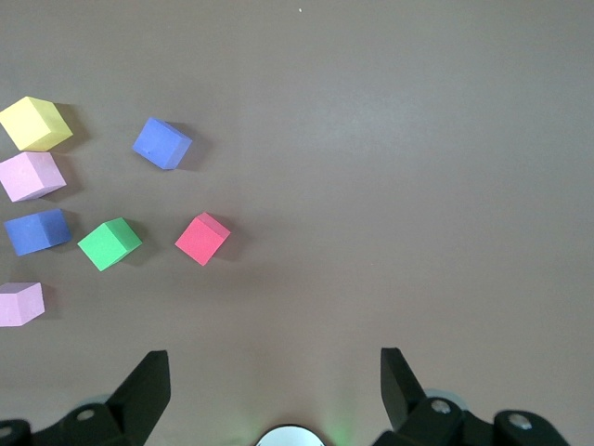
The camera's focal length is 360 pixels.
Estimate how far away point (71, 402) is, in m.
0.711
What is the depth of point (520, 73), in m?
0.605
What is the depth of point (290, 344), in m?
0.689
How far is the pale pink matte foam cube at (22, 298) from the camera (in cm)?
65.1
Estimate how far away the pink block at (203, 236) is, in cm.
60.3
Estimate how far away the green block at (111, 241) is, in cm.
58.8
